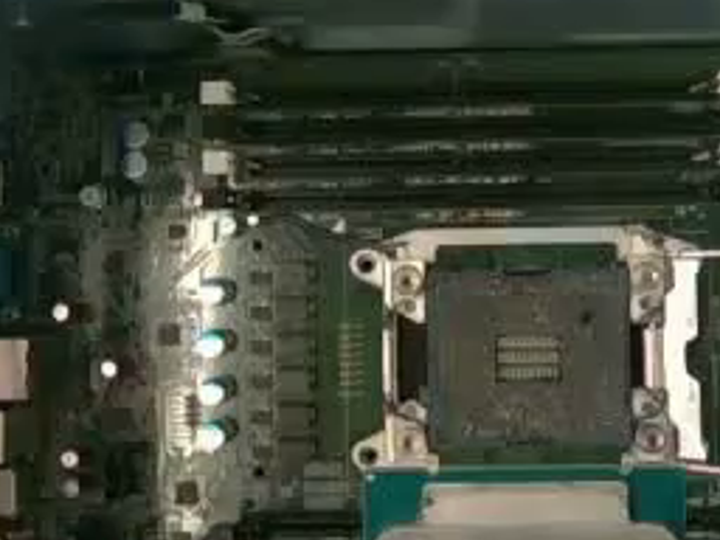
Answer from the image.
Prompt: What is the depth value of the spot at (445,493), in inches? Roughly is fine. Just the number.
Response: 6

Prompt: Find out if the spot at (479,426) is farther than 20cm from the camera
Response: yes

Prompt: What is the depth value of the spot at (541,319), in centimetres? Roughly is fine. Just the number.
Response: 32

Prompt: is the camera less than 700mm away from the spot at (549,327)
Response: yes

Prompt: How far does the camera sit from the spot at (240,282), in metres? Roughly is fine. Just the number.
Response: 0.34

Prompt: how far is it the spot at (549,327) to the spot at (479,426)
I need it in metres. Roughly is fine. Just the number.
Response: 0.03

